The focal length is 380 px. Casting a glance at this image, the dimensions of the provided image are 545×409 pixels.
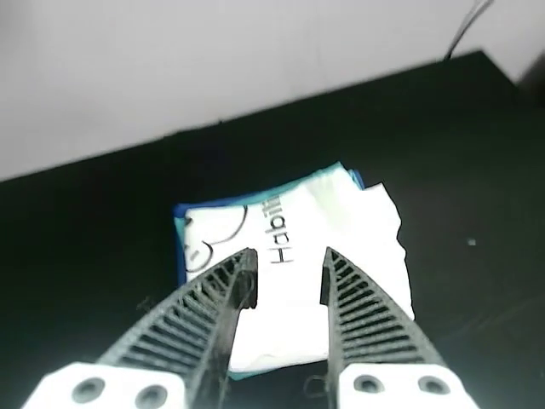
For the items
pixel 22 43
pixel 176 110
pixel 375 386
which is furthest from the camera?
pixel 176 110

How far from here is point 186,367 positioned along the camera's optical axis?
0.083 meters

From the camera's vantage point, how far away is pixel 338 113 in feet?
1.468

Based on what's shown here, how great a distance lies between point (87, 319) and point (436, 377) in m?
0.341

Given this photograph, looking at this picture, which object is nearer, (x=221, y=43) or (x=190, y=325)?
(x=190, y=325)

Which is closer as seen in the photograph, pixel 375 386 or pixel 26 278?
pixel 375 386

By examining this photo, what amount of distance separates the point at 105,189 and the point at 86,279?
0.096 m

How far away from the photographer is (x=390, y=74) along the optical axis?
47.7 centimetres

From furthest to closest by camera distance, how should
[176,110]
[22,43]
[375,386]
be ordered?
[176,110] > [22,43] > [375,386]

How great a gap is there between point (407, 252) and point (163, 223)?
0.786 feet

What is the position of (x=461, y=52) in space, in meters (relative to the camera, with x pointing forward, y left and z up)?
(0.495, -0.231, 0.196)

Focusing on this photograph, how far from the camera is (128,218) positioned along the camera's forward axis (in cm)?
38.8

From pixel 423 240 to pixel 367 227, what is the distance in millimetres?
74

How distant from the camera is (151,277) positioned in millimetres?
359

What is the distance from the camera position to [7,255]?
1.217 feet

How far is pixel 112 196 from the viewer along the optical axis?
15.75 inches

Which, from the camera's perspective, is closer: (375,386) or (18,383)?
(375,386)

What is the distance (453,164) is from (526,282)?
135 mm

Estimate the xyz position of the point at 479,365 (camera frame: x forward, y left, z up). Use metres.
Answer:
(0.318, -0.163, -0.133)

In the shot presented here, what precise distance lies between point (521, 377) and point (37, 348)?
0.407 metres

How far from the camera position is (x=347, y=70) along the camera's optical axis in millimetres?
451

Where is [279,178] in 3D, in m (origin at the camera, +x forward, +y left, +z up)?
(0.406, 0.002, 0.028)

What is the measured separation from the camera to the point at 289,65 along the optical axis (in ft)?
1.381
